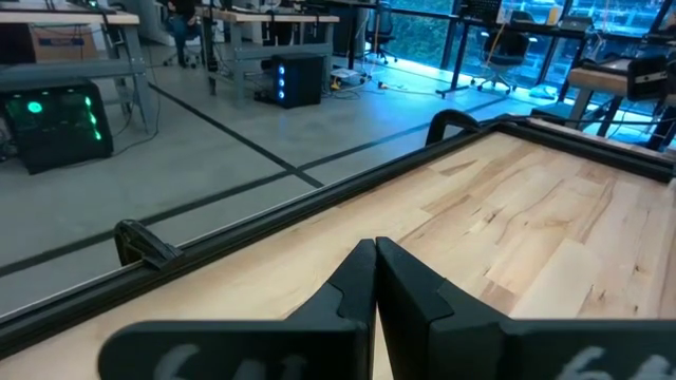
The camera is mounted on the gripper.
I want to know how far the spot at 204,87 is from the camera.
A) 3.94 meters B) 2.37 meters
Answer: A)
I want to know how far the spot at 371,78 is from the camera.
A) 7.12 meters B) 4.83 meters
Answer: B)
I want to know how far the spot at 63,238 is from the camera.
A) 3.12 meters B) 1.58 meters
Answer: B)
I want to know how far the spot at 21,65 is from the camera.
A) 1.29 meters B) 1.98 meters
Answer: B)
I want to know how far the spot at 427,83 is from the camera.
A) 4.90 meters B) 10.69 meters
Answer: A)
